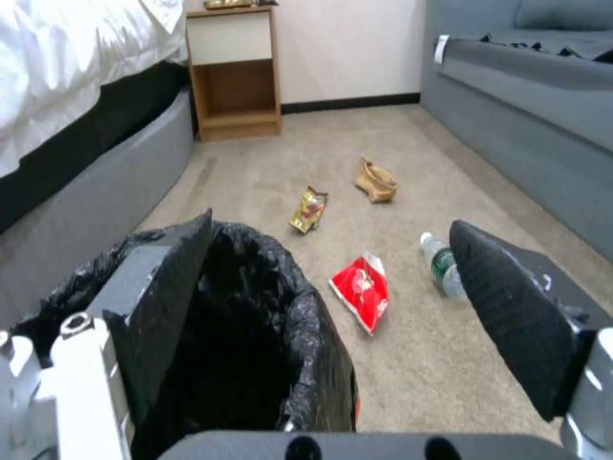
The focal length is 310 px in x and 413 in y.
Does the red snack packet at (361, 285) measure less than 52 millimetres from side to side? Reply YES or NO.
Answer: NO
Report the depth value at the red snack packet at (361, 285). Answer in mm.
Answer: 650
